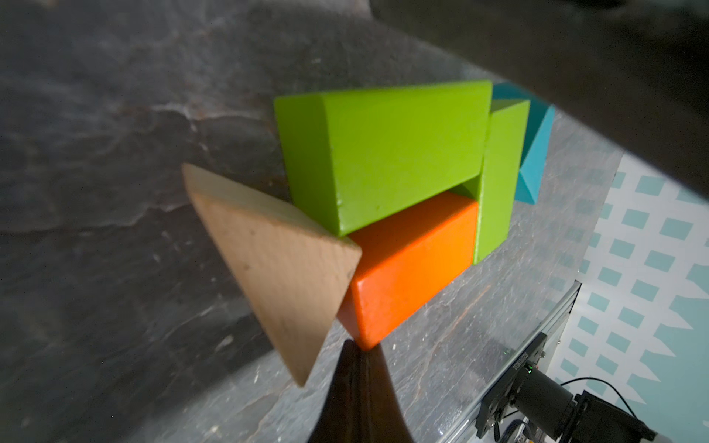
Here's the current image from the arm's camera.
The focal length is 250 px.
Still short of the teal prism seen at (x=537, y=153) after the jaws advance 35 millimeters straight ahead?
Yes.
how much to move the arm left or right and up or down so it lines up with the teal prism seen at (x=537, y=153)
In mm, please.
Right by 83 millimeters, then up by 60 millimeters.
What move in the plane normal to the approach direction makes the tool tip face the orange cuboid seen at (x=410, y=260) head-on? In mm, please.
Right by 17 millimeters, then up by 40 millimeters.
